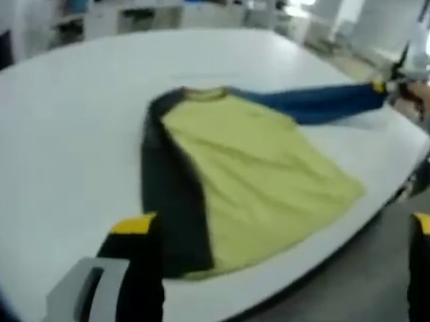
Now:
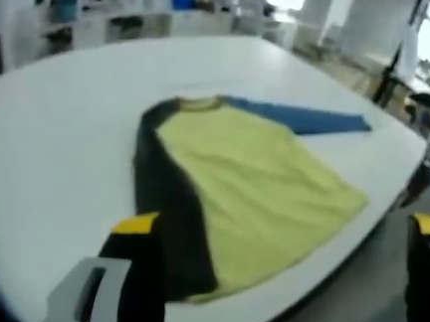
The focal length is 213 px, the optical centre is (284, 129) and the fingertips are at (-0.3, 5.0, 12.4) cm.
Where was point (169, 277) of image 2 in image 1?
[169, 255]
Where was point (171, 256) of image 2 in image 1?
[172, 236]
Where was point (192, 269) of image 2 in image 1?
[191, 249]
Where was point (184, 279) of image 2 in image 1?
[182, 259]
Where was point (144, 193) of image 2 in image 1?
[150, 177]
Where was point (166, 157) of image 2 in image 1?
[171, 144]
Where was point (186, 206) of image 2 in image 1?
[189, 190]
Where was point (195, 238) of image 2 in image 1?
[196, 220]
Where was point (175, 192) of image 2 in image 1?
[179, 177]
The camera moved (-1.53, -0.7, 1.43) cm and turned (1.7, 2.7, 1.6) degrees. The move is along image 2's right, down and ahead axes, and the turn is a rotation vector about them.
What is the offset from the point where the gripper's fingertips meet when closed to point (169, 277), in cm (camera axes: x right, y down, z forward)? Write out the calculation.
In image 1: (169, 255)
Lens distortion: too large to triangulate
Depth ≈ 17.6 cm
Right of the camera ≈ -13.5 cm
Down from the camera ≈ 17.4 cm
Offset = (right, down, depth) − fingertips = (-13.5, 17.4, 17.6) − (-0.3, 5.0, 12.4) = (-13.2, 12.4, 5.2) cm
Between the fingers? no
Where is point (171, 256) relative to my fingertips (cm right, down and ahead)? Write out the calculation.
In image 1: (172, 236)
Lens distortion: too large to triangulate
Depth ≈ 20.0 cm
Right of the camera ≈ -13.9 cm
Down from the camera ≈ 15.8 cm
Offset = (right, down, depth) − fingertips = (-13.9, 15.8, 20.0) − (-0.3, 5.0, 12.4) = (-13.6, 10.8, 7.6) cm
Between the fingers? no
